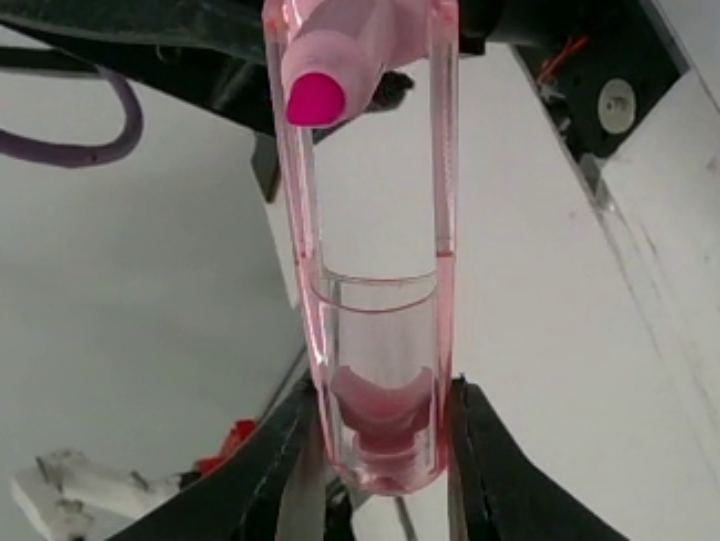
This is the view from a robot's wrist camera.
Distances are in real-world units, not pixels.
The distance from the spot at (158, 300) to the spot at (470, 400) is 1210 mm.
Taking depth into account, the spot at (125, 47) and the spot at (202, 207) are 1049 mm apart.
The depth offset of the spot at (202, 207) relative to the spot at (470, 400) is 1128 mm.
Between the spot at (468, 134) and the spot at (125, 47), the more distant from the lens is the spot at (468, 134).
The segment joining the spot at (563, 200) and the spot at (196, 178) has a length of 784 mm.
The camera sees the spot at (196, 178) at a depth of 1230 mm.
The photo places the spot at (563, 200) at a depth of 534 mm.
